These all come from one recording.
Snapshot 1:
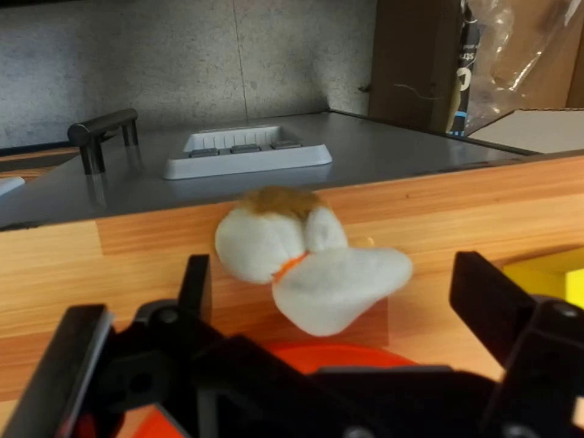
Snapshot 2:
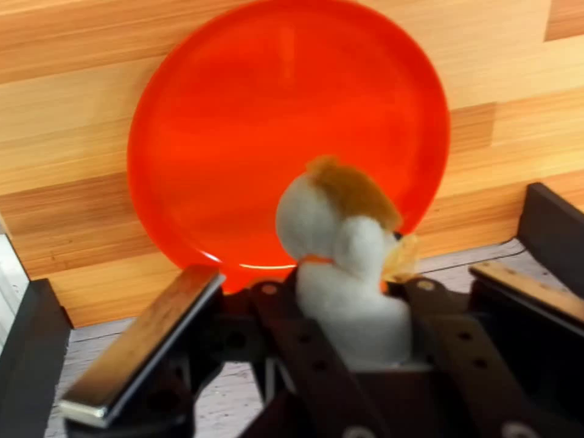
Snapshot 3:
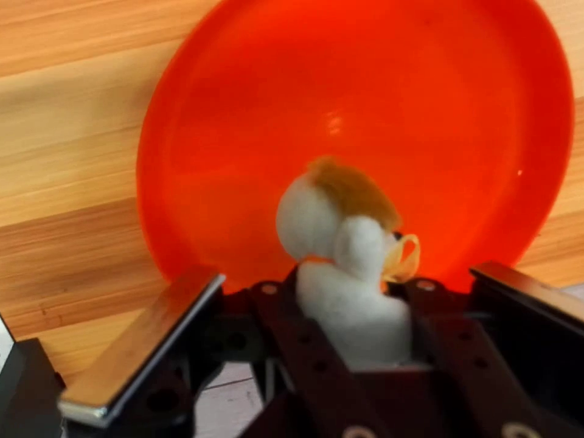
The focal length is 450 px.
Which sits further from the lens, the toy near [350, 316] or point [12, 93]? Point [12, 93].
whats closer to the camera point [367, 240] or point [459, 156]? Point [367, 240].
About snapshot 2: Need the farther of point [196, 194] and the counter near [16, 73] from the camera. Point [196, 194].
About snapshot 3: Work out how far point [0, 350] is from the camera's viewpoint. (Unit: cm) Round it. 22 cm.
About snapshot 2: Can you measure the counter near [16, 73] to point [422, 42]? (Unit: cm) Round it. 21 cm.
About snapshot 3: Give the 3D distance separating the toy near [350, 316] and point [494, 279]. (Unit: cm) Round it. 5 cm.
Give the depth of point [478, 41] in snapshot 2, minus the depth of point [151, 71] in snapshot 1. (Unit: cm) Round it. -39 cm.
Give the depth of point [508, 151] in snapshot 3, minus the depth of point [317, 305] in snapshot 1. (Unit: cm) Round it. 7 cm.
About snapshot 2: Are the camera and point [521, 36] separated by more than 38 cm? No.
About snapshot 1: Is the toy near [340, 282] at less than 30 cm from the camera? Yes.
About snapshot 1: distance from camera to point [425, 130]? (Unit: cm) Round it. 38 cm.
